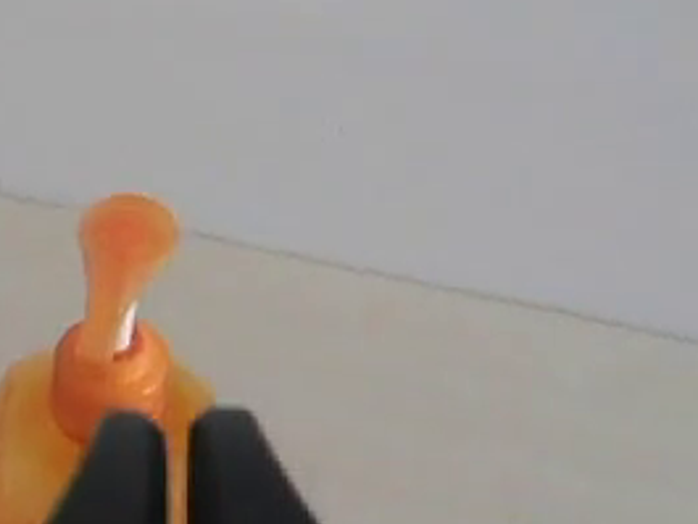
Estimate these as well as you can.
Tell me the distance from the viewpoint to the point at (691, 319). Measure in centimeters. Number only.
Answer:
79.4
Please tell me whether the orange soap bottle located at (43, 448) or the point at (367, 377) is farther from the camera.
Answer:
point at (367, 377)
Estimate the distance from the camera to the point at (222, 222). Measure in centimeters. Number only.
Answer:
78.8
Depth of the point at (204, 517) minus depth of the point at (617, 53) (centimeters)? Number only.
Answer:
-58.0
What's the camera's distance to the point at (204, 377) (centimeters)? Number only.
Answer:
71.4
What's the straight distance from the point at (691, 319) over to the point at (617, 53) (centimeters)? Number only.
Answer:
19.0
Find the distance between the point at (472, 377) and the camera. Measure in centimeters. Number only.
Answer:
75.2
